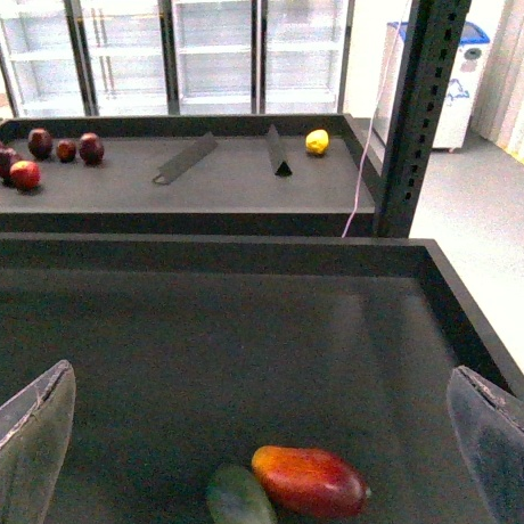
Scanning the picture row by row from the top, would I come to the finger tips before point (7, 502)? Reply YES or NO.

YES.

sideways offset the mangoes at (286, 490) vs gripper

0.057 metres right.

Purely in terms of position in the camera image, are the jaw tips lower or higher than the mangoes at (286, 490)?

Higher.

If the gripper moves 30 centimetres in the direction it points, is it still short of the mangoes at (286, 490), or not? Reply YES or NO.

NO

